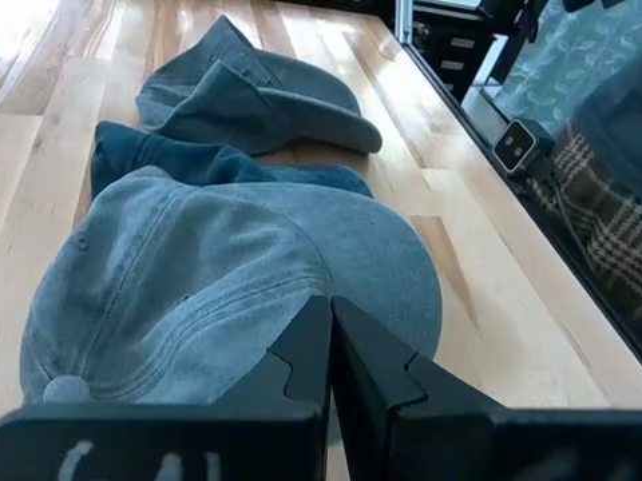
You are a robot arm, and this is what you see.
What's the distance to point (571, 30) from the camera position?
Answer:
1.704 m.
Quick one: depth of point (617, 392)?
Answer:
0.314 m.
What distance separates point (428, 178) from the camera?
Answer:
0.445 m.
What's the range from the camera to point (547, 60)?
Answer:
1.788 m.
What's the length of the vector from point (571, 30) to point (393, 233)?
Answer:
1.875 m.
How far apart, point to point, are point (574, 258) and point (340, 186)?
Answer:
0.237 m.
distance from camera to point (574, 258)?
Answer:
0.406 m.
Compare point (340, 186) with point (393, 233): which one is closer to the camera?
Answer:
Point (393, 233).
